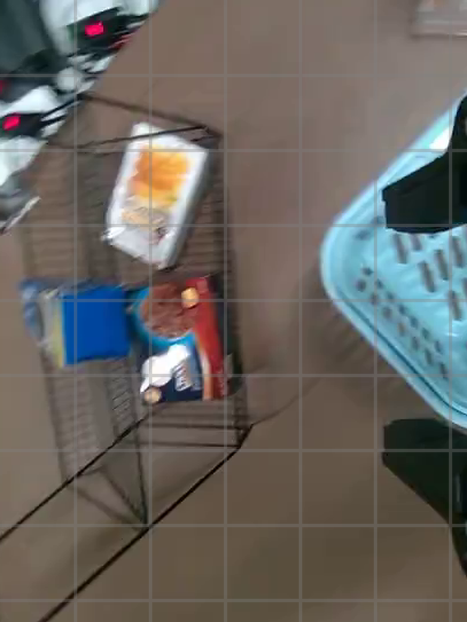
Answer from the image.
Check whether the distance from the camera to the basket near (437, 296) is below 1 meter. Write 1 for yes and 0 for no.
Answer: 1
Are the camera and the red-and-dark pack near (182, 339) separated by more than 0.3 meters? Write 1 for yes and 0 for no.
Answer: 1
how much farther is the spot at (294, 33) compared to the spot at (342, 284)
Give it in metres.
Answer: 0.136
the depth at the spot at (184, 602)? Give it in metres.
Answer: 0.721
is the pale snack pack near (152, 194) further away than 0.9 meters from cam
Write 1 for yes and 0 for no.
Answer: 0
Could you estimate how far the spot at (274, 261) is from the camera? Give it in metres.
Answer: 0.575
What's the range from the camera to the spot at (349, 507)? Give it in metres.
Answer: 0.609
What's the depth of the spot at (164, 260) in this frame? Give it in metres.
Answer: 0.570
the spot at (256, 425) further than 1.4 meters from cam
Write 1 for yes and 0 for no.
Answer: 0
